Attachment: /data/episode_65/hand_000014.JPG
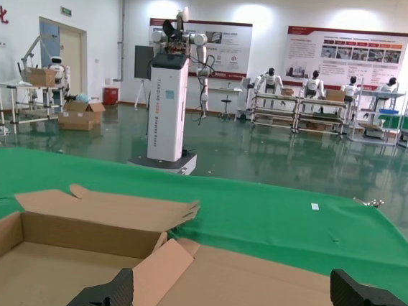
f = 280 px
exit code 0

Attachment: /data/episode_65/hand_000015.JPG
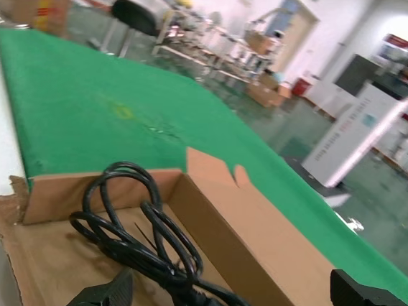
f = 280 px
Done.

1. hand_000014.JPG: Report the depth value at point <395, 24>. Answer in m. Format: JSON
{"result_m": 5.73}
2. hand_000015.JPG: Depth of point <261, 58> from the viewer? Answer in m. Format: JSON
{"result_m": 5.20}
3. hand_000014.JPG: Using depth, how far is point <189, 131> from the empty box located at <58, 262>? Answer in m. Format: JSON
{"result_m": 4.73}
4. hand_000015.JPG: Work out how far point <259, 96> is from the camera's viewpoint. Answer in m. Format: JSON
{"result_m": 5.00}
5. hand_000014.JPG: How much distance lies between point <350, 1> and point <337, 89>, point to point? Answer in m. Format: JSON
{"result_m": 1.80}
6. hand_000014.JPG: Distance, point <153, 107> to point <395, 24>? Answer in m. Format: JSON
{"result_m": 5.90}
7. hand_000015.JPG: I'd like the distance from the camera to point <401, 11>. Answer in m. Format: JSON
{"result_m": 5.65}
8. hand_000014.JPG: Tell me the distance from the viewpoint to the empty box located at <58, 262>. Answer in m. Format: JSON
{"result_m": 0.42}
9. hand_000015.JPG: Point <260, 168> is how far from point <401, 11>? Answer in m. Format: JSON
{"result_m": 6.99}
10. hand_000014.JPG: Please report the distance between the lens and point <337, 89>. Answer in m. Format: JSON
{"result_m": 6.10}
